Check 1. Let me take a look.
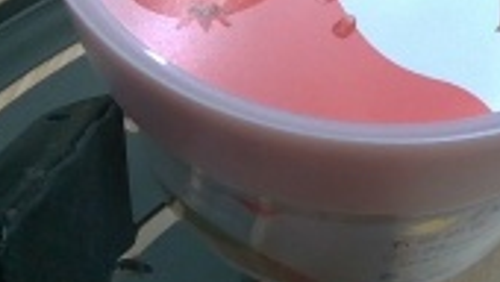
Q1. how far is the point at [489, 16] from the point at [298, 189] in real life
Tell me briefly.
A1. 28 mm or so.

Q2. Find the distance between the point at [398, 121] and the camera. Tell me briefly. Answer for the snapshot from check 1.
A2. About 61 mm from the camera.

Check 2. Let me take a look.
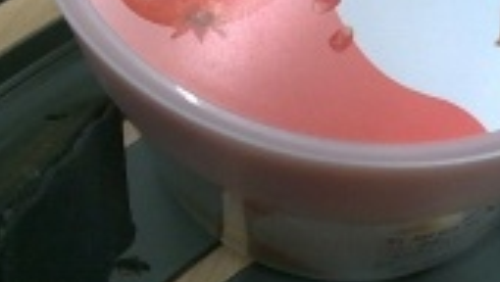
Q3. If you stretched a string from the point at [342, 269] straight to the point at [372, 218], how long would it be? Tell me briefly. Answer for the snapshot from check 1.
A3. Somewhere around 20 mm.

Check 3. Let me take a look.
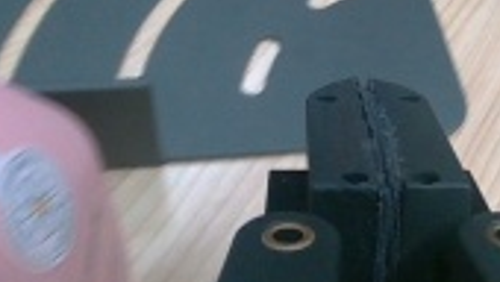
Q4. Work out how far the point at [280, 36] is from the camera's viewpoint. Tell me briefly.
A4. Close to 222 mm.

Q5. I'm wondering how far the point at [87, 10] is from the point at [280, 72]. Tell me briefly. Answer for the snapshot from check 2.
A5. Estimated: 23 mm.

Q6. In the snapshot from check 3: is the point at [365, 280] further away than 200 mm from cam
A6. No

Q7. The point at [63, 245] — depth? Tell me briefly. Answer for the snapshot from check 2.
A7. Somewhere near 78 mm.

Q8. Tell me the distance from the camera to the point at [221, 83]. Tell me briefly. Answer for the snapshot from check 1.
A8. Maybe 65 mm.

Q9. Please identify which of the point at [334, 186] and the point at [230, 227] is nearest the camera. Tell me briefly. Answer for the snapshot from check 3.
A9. The point at [334, 186], I think.

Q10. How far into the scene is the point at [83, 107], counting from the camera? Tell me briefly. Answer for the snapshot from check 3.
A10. It's 163 mm away.

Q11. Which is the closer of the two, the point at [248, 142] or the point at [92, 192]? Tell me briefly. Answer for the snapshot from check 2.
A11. The point at [248, 142].

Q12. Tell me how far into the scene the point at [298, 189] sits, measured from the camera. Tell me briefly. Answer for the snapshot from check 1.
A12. 71 mm or so.

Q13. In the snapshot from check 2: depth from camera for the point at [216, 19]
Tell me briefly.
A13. The point at [216, 19] sits about 68 mm away.

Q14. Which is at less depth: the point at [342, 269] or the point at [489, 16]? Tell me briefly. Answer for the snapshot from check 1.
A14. The point at [489, 16] sits closer.

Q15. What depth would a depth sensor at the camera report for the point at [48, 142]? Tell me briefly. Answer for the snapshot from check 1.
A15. 83 mm.

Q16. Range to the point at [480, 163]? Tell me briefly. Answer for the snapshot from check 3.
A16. Approximately 197 mm.

